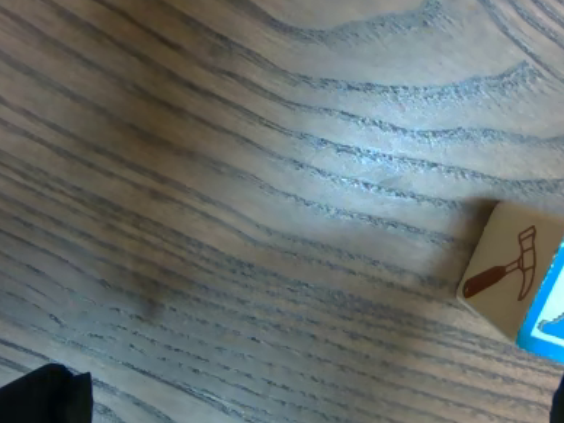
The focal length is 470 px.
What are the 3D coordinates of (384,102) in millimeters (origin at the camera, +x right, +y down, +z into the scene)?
(27, -28, 122)

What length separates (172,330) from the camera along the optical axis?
5.04 inches

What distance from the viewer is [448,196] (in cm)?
12.8

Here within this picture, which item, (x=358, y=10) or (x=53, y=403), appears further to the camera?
(x=358, y=10)

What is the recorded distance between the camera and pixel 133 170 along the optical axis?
0.394 feet

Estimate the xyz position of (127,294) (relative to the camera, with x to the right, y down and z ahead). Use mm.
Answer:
(-40, 22, 125)

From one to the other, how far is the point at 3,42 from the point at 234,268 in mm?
76

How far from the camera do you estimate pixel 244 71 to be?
0.388ft

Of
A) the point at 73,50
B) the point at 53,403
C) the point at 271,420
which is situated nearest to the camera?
the point at 53,403

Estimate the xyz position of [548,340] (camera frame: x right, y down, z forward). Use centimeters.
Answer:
(6.1, 2.9, 10.3)

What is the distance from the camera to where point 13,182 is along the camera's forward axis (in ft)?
0.39

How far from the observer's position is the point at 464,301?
5.00 inches

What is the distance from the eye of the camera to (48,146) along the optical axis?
117 millimetres

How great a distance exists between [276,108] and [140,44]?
0.117 ft

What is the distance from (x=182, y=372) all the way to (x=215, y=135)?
0.214 ft

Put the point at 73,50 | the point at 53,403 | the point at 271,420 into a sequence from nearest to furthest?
the point at 53,403 < the point at 73,50 < the point at 271,420

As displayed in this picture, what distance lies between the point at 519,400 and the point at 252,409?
83 mm

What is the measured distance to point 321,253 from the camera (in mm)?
128

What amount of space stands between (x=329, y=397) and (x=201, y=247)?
5.8 centimetres

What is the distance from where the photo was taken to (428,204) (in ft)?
0.42

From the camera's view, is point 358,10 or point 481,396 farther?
point 481,396

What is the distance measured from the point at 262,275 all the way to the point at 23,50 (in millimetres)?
79

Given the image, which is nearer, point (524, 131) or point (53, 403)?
point (53, 403)
